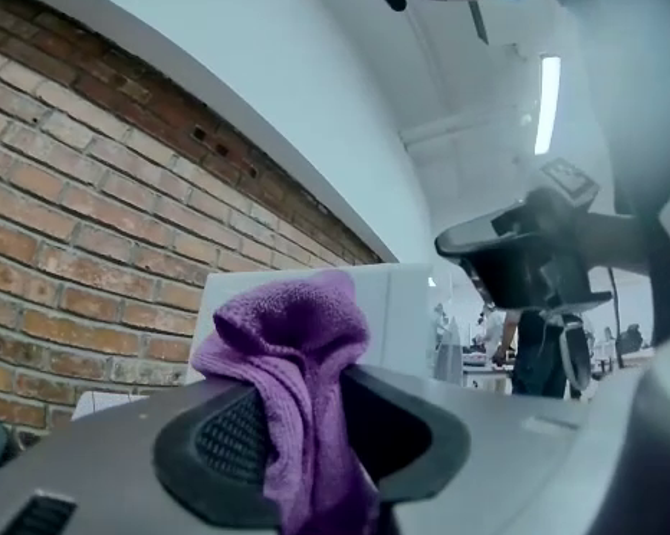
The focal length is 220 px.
Q: what depth is the purple cloth at pixel (292, 367) at
Roughly is fine. Use a full sentence.
A: The distance from the camera to the purple cloth at pixel (292, 367) is 0.1 m.
Q: The spot at (449, 111) and the spot at (430, 81): which of them is farther from the lens? Use a full sentence.
A: Checking the spot at (449, 111) against the spot at (430, 81), the farther from the camera turns out to be the spot at (449, 111).
Q: Along the viewing direction, how far away is the spot at (302, 233)? Roughly is fine. Use a full sentence.
A: The spot at (302, 233) is at a depth of 0.8 m.
